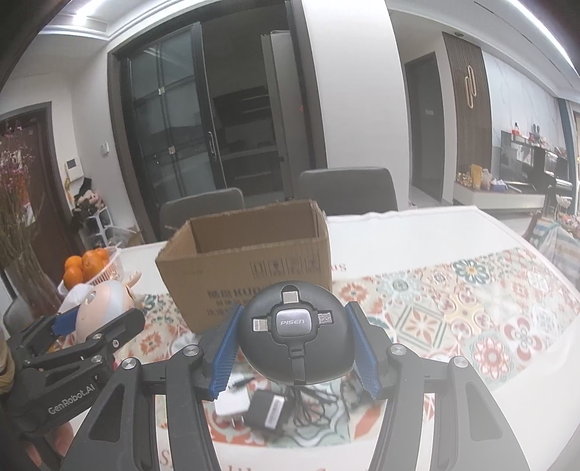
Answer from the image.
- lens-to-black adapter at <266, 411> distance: 18.9 cm
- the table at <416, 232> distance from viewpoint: 52.2 cm
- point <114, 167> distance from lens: 127.4 cm
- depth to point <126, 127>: 120.4 cm
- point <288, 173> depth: 160.8 cm
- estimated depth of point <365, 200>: 78.4 cm
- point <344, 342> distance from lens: 9.1 cm
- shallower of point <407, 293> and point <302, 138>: point <407, 293>
